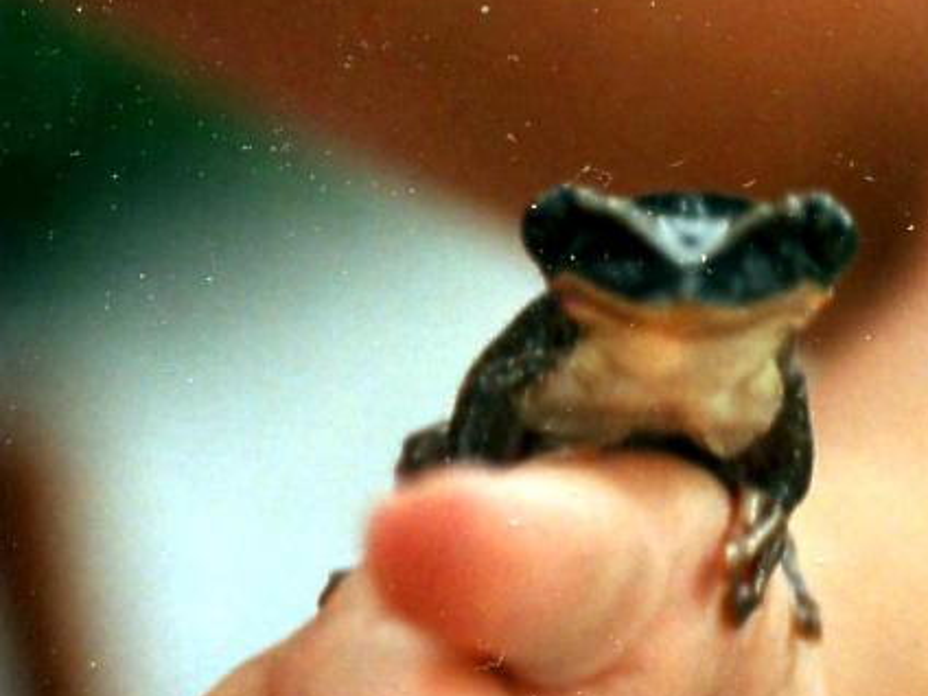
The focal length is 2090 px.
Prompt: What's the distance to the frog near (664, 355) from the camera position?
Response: around 16.6cm

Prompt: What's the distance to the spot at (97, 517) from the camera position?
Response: around 21.2cm

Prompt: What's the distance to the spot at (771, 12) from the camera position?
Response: around 21.9cm

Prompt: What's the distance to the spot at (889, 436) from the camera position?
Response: around 23.1cm

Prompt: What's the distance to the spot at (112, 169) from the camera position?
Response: around 21.6cm

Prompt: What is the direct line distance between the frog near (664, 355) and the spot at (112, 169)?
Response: around 7.8cm

